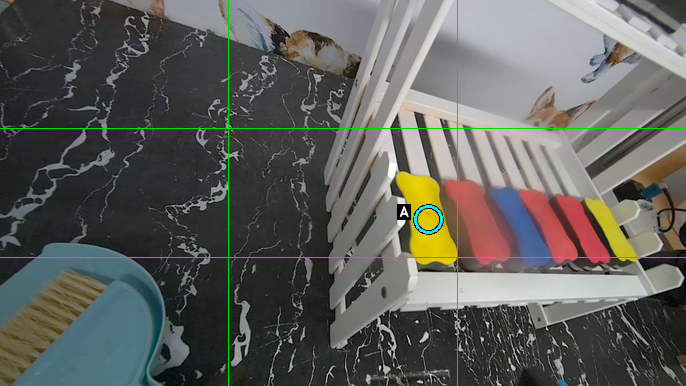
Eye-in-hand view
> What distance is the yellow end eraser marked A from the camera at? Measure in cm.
20.5cm
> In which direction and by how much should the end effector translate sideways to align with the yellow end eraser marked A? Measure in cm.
right 3.1cm
